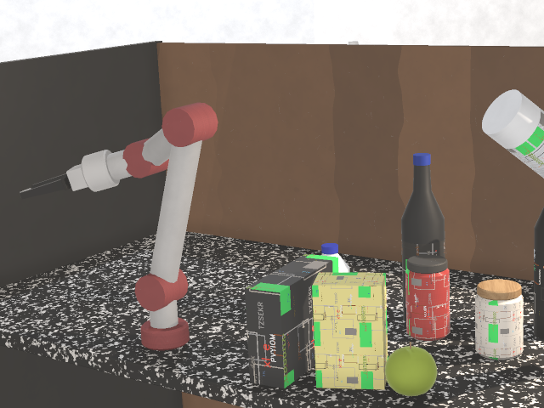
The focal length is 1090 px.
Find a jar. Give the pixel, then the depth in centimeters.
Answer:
[427,297], 183.4 centimeters

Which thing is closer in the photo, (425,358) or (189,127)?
(425,358)

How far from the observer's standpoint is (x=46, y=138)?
7.722ft

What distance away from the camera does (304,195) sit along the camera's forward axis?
2443 mm

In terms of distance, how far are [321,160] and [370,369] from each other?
0.82 metres

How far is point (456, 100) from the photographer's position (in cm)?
217.2

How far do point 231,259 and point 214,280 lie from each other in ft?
0.52

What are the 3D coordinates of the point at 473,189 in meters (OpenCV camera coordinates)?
(0.403, -0.030, 2.192)

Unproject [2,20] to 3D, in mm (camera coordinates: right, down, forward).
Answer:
(-943, -640, 3820)

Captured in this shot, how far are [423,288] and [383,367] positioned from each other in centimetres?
22.5

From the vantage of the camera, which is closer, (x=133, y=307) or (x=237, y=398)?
(x=237, y=398)

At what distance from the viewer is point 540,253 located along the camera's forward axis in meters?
1.81

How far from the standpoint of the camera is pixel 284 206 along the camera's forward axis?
2.48 metres

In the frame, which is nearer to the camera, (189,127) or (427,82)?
(189,127)

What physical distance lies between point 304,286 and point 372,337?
0.14 meters

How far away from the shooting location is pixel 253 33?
12.998 feet

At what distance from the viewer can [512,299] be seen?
173.7 cm

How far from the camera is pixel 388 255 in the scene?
2344 millimetres
